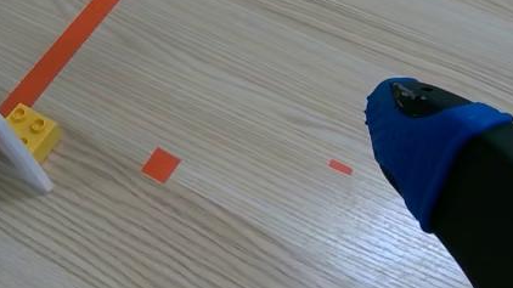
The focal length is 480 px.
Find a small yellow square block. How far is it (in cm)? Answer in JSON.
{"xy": [37, 130], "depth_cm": 30.9}
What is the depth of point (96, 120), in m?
0.33
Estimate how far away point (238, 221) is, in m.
0.30
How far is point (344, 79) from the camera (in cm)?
35.3
